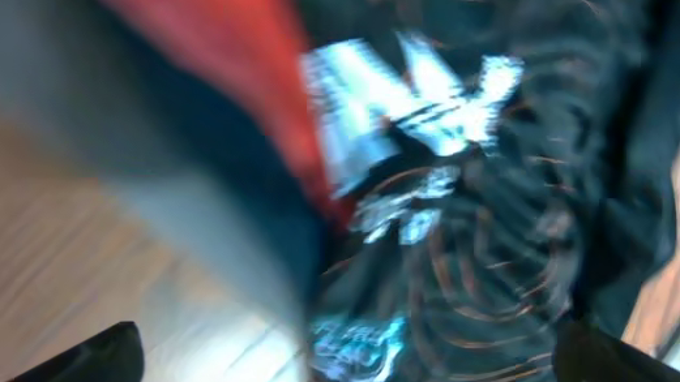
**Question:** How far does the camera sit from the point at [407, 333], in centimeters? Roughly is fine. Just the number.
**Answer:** 18

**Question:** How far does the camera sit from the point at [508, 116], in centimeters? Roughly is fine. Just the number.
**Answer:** 19

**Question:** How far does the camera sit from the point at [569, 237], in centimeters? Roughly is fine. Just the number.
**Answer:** 21

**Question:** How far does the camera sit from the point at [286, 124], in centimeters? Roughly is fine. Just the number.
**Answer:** 15

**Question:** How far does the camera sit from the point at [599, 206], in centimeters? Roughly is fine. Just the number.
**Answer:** 22

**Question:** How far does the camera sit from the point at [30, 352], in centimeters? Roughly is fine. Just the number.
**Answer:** 18

